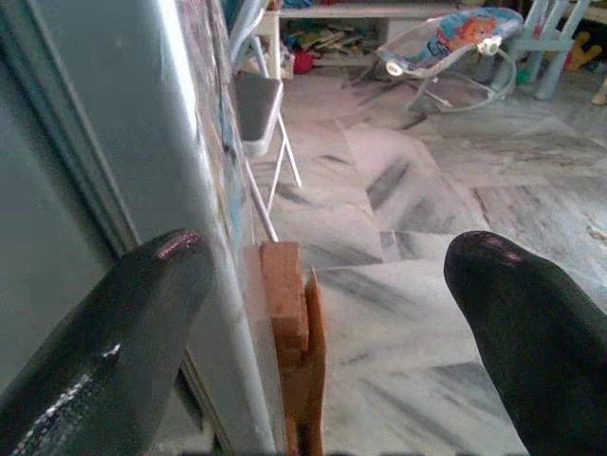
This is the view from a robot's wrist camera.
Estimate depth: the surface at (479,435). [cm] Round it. Around 78 centimeters.
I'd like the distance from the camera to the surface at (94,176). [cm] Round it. Around 11 centimeters.
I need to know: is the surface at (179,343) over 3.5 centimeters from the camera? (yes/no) Yes.
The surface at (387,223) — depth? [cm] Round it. Around 123 centimeters.
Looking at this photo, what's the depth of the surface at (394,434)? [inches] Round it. Around 31 inches.
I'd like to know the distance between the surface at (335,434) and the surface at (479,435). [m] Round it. Around 0.29 meters.
